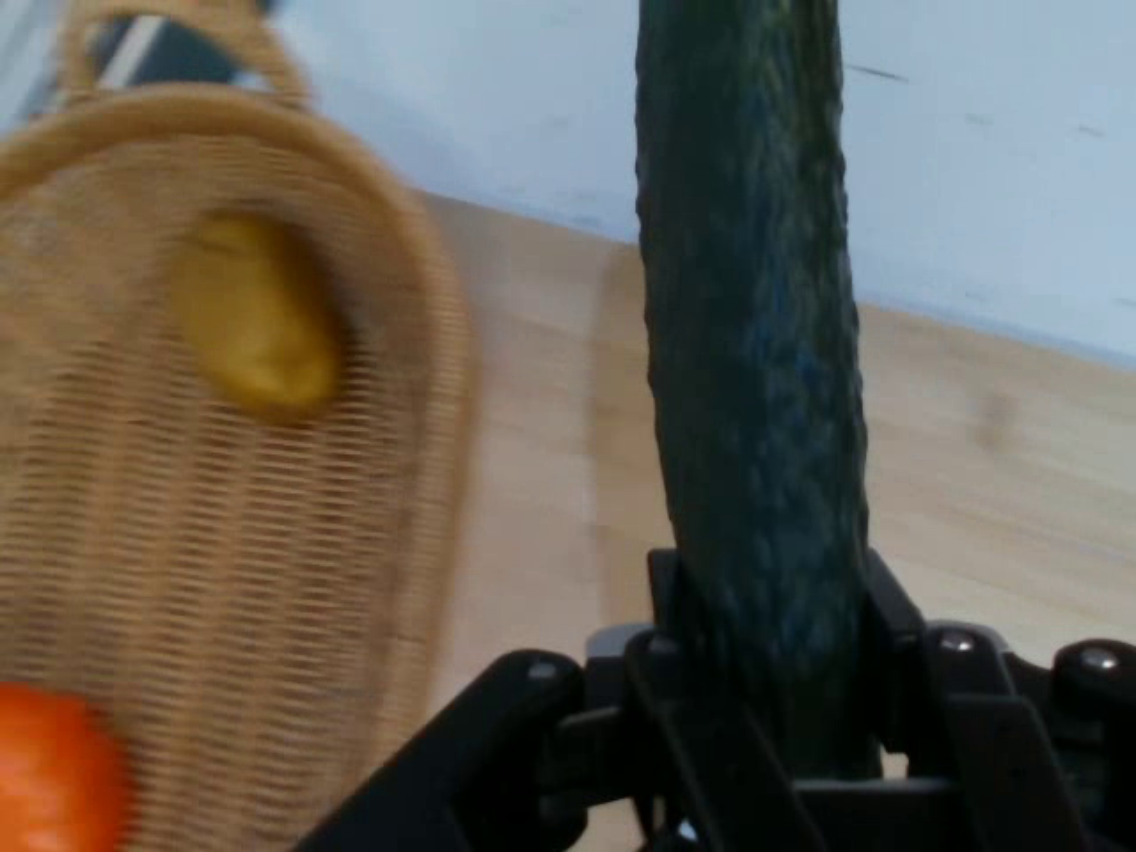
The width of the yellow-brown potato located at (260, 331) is 5.8 centimetres.
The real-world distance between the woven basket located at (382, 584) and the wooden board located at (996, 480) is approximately 23.2 centimetres.
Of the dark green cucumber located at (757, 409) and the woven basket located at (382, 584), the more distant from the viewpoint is the woven basket.
